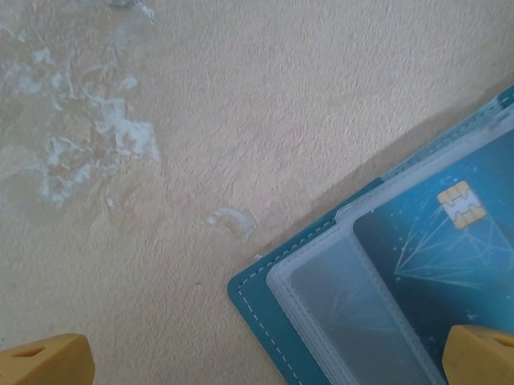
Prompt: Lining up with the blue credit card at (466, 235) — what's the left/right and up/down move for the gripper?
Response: 0.053 metres right, 0.026 metres up.

